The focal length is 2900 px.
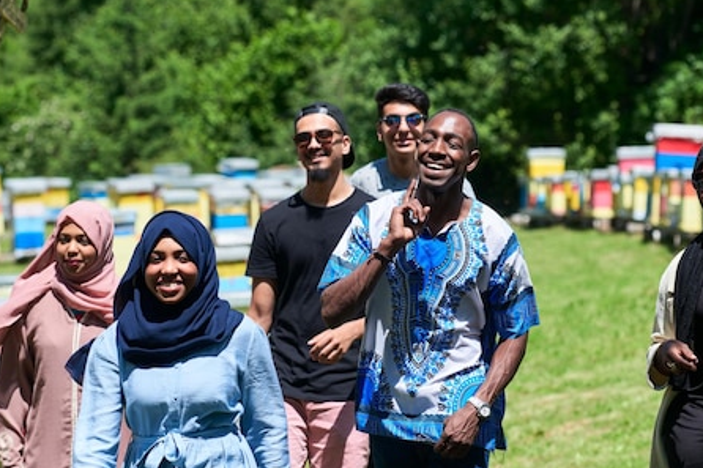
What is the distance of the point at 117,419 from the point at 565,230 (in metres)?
32.4

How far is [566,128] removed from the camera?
5783 centimetres

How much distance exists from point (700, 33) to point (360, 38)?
19754mm

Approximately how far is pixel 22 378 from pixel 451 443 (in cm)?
264

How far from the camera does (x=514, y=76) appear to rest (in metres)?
55.8

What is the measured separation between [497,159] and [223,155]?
19.3m

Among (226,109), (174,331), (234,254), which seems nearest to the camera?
(174,331)

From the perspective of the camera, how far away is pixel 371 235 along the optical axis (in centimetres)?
1022

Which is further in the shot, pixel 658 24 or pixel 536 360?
pixel 658 24

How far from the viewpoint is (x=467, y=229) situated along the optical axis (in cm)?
1005

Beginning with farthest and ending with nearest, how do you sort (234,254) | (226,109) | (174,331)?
(226,109) > (234,254) > (174,331)

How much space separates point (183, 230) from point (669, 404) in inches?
90.3

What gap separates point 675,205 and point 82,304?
67.5ft

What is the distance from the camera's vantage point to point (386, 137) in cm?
1329

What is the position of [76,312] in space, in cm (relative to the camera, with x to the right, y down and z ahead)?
(-111, 32, 1172)

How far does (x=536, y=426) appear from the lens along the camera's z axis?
20.9 m

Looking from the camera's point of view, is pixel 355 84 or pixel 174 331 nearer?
pixel 174 331

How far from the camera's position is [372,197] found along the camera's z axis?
12901 mm

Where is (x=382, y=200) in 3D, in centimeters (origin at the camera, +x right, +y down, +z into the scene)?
(11, -12, 1034)

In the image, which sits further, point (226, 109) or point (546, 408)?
point (226, 109)

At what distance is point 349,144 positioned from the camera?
41.8ft

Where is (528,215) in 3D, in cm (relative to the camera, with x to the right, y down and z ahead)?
(267, -28, 4372)

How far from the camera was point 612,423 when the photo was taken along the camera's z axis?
20.0 meters
